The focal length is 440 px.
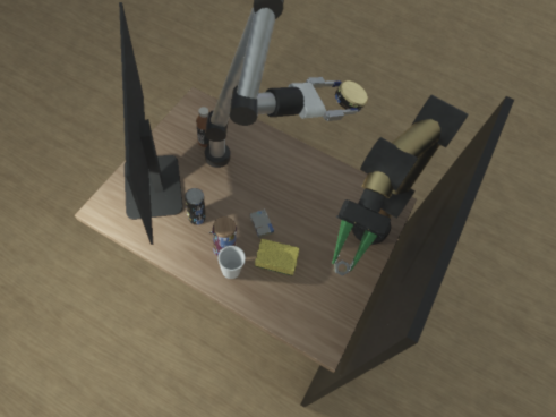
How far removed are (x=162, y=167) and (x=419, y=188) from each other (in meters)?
1.465

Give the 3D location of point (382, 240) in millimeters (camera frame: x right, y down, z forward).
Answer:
(313, 98, 1334)

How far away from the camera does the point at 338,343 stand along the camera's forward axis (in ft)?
3.884

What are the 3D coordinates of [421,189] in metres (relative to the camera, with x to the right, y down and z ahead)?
(0.753, -0.097, 2.344)

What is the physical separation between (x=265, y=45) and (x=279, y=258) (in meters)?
0.571

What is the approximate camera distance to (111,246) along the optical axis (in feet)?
6.570

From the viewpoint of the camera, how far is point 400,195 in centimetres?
115.5

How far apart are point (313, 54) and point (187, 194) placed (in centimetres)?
185.7

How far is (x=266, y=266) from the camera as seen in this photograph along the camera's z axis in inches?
49.16

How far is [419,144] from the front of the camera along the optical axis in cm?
100.7

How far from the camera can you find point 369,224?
101.0 cm

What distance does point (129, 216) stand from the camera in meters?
1.291

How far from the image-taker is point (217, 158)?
139.8cm

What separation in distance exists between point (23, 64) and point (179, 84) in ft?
2.945

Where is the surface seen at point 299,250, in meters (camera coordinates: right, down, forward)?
(0.063, 0.127, 1.307)

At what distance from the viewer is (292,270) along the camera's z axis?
4.041 ft

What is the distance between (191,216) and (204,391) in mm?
858
